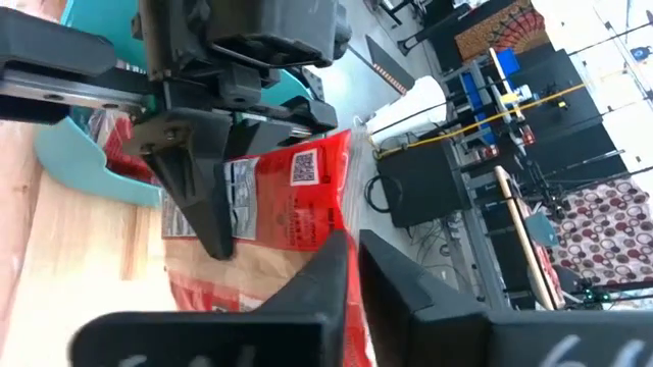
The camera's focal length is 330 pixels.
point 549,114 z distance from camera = 2.4 meters
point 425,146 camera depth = 2.3 meters
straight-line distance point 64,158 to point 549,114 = 2.9 meters
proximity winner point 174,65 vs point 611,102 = Point 174,65
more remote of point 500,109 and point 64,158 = Point 500,109
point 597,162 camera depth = 3.4 meters
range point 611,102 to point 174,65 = 4.6 meters
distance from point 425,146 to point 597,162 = 2.4 meters
